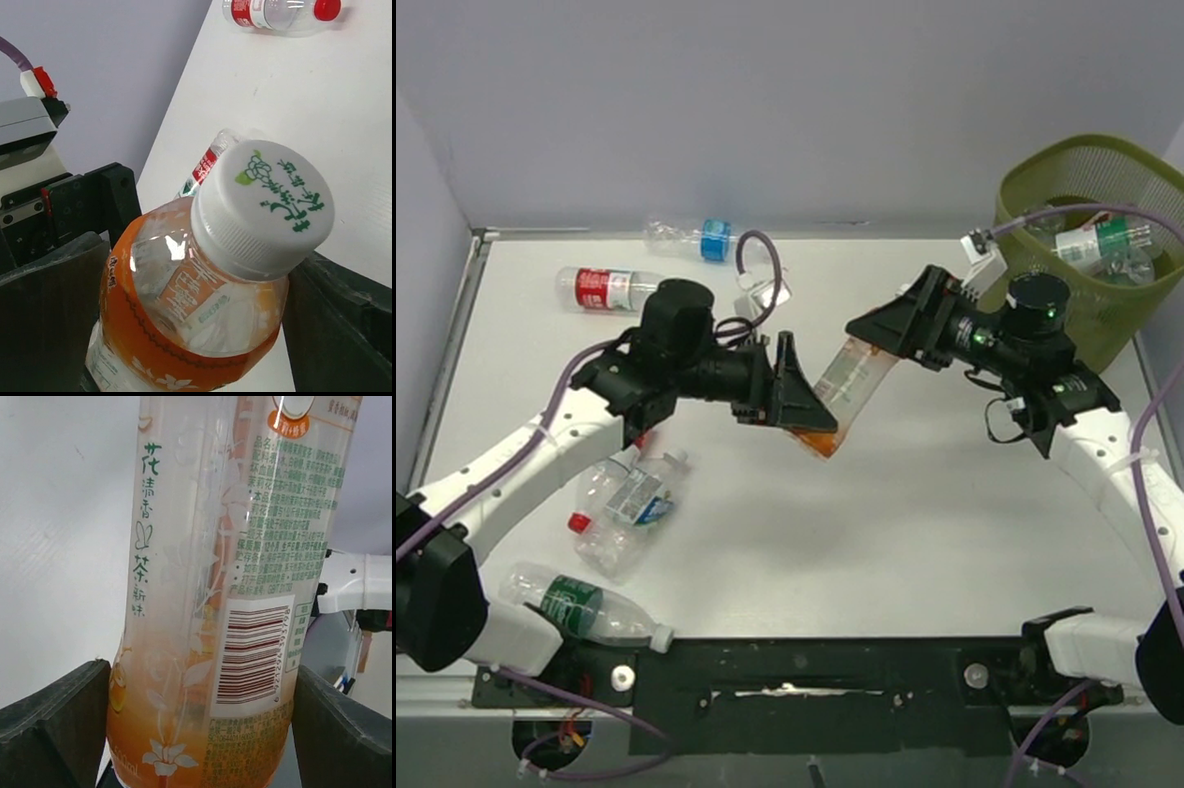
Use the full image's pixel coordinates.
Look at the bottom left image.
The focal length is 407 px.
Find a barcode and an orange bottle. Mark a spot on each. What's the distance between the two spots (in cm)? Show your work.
Barcode: at (250, 654), depth ≈ 10.8 cm
Orange bottle: at (222, 631), depth ≈ 10.4 cm
Difference across the image ≈ 1.0 cm
Depth difference = 10.8 - 10.4 = 0.4 cm
Distance = sqrt(difference across the image^2 + depth difference^2) = sqrt(1.0^2 + 0.4^2) = 1.1 cm
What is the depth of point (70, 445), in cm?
38.5
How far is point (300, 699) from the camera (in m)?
0.122
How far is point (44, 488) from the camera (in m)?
0.362
